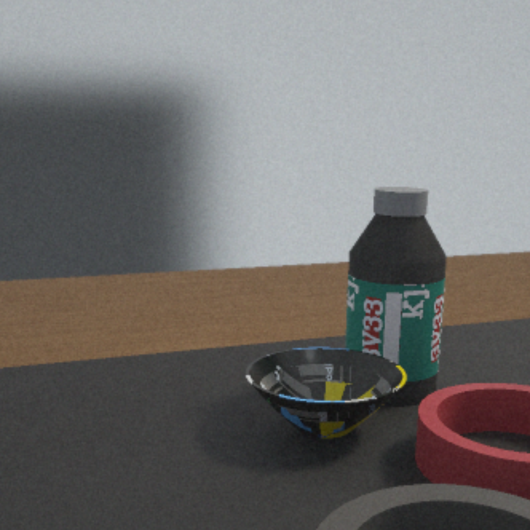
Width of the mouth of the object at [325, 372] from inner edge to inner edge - 8cm
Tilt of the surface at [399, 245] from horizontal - 58 degrees
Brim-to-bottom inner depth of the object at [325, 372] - 3cm
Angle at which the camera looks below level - 12 degrees
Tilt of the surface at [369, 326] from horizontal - 90 degrees
